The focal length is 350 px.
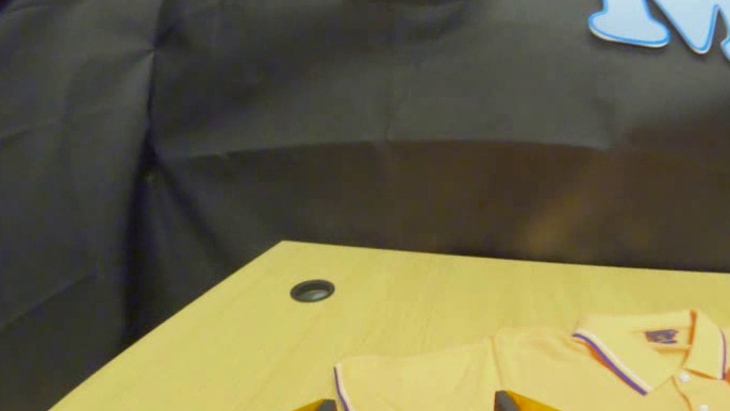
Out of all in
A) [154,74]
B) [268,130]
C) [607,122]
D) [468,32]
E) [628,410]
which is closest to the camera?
[628,410]

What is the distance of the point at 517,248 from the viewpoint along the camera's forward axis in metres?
0.450

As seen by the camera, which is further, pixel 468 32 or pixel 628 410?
pixel 468 32

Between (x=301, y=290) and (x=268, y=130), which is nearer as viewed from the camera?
(x=301, y=290)

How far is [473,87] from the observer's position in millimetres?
426

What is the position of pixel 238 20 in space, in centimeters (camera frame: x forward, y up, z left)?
(54.4, 42.4, 26.3)

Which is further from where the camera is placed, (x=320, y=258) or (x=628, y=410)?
(x=320, y=258)

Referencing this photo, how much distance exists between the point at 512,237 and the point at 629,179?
202 mm

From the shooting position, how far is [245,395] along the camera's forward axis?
0.756 feet

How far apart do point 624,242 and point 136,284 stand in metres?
1.123

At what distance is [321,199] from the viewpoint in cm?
56.0

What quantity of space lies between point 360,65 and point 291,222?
326mm

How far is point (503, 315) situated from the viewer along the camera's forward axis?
0.313 metres

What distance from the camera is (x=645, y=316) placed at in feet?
0.827

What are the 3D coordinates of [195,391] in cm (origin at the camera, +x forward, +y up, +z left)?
(23.2, -17.9, 16.2)

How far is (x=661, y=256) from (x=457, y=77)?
0.431 meters

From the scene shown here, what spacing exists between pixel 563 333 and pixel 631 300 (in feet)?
0.426

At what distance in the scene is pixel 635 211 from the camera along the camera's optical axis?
14.28 inches

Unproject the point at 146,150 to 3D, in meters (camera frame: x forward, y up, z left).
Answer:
(0.730, 0.179, 0.569)

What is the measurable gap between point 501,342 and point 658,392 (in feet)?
0.531

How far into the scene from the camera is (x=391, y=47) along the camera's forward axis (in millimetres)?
459

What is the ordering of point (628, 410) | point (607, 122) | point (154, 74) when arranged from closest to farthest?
point (628, 410) → point (607, 122) → point (154, 74)

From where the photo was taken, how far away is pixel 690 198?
0.317 metres
